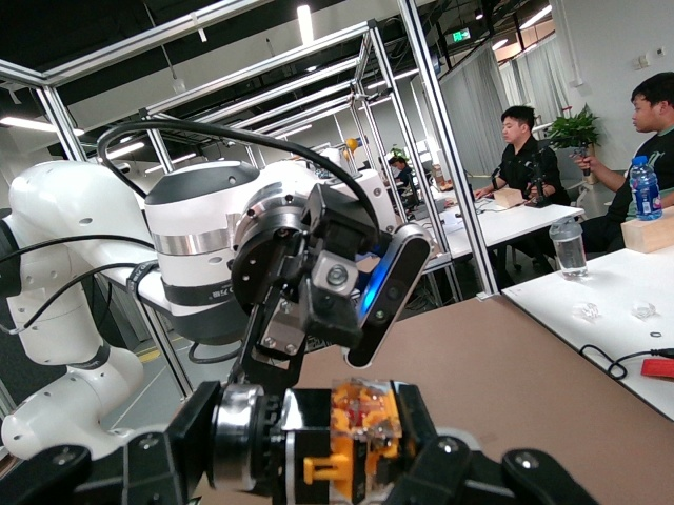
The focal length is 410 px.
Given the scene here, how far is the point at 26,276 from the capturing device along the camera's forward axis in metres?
0.503

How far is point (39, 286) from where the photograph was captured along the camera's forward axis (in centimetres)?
52.7

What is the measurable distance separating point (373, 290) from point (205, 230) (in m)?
0.149

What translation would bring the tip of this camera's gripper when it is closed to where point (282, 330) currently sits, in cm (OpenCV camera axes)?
(-2.4, -1.3, 8.7)

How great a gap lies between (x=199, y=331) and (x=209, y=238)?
0.085 metres

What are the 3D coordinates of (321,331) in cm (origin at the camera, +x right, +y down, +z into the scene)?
(-0.8, 3.6, 18.9)

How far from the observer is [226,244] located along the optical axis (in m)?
0.325

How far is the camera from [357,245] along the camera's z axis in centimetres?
22.1

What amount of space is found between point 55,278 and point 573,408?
92.2 cm

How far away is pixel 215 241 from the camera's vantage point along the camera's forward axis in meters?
0.324

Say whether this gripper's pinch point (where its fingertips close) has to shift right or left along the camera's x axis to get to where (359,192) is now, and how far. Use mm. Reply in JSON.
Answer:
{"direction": "right", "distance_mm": 22}

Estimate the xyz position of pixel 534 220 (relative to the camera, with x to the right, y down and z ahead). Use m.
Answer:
(1.074, -0.187, 2.237)

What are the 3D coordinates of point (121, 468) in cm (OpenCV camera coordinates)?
(-5.7, 5.6, 10.5)

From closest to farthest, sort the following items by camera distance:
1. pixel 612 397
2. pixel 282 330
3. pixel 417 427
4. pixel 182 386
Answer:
1. pixel 417 427
2. pixel 282 330
3. pixel 612 397
4. pixel 182 386

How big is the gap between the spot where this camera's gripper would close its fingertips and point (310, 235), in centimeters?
10.0

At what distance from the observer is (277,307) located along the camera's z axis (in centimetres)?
24.7

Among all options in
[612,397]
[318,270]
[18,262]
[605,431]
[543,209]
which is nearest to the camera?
[318,270]

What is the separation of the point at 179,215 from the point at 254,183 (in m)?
0.064

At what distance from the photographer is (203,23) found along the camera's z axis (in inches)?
51.86

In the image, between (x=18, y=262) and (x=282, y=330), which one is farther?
(x=18, y=262)

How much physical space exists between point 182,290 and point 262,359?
0.399 feet

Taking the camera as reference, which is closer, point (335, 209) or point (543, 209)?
point (335, 209)

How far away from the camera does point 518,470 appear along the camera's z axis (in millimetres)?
100

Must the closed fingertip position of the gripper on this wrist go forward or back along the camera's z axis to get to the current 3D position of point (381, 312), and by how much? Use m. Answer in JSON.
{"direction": "forward", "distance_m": 0.092}

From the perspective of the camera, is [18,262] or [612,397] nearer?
[18,262]

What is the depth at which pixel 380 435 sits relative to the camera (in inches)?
5.03

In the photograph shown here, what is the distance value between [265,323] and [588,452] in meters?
0.707
